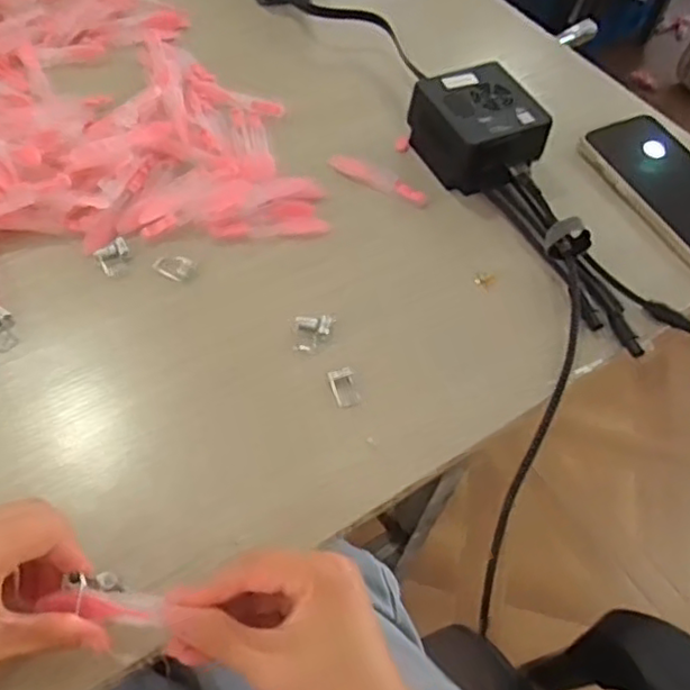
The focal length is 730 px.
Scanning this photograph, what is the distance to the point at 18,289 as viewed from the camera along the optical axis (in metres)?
0.45

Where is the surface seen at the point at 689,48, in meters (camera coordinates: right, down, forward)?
(0.837, -0.723, 1.802)

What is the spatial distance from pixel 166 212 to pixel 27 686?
28.9 cm

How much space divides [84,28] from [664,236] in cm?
47.5

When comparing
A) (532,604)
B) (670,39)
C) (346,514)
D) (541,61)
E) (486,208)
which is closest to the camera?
(346,514)

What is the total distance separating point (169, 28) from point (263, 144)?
173mm

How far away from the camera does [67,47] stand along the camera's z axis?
1.858 ft

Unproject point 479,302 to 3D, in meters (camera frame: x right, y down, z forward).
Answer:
(0.087, -0.028, 0.477)

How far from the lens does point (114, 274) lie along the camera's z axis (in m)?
0.46

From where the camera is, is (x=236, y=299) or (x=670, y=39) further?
(x=670, y=39)

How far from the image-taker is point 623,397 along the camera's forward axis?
1.27 metres

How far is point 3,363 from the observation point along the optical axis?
41.8cm

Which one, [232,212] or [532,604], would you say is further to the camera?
[532,604]

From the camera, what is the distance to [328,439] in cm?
42.1

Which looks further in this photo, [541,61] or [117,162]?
[541,61]

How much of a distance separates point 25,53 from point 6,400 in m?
0.30

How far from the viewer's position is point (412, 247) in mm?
496

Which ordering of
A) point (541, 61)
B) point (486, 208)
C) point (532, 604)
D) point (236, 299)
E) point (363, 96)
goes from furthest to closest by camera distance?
point (532, 604), point (541, 61), point (363, 96), point (486, 208), point (236, 299)

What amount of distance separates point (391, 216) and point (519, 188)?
0.09 metres

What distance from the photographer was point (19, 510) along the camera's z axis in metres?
0.31

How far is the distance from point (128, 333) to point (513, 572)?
3.099ft

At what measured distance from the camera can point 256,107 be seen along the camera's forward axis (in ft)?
1.80

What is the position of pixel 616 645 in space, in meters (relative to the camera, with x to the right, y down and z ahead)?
(0.178, 0.198, 0.488)
